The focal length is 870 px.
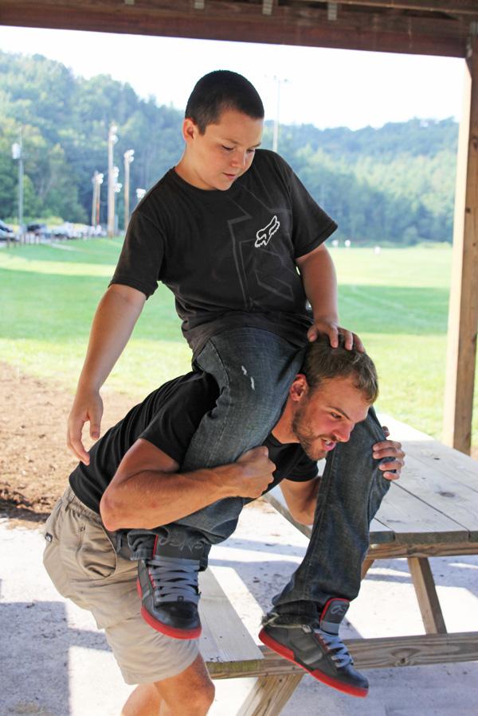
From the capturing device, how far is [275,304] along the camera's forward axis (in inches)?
91.7

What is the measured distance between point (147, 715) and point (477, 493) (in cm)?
140

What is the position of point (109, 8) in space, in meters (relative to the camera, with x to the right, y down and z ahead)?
(-0.66, -1.78, 4.39)

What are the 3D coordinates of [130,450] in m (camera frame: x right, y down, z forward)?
(-0.25, 0.22, 2.03)

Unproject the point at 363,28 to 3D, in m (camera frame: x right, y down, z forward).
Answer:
(0.68, -1.80, 4.72)

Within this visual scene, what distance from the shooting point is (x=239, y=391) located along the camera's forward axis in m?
2.03

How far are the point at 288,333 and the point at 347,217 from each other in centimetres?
503

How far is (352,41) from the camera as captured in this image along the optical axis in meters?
4.71

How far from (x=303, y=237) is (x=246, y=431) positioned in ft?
2.31

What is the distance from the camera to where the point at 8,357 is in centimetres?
705

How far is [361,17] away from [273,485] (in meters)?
3.31

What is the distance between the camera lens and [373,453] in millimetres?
2230

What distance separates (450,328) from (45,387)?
133 inches

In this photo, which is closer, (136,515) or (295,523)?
(136,515)

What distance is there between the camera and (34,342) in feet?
24.1

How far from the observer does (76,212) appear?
20.6 feet

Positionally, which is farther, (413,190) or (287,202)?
(413,190)

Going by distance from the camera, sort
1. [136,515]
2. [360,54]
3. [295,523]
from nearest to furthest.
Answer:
[136,515], [295,523], [360,54]

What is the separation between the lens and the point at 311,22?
4629 millimetres

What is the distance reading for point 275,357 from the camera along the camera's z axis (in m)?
2.14

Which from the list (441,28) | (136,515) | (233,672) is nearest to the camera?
(136,515)

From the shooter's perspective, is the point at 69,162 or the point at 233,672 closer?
the point at 233,672

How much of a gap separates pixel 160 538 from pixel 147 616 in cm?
18
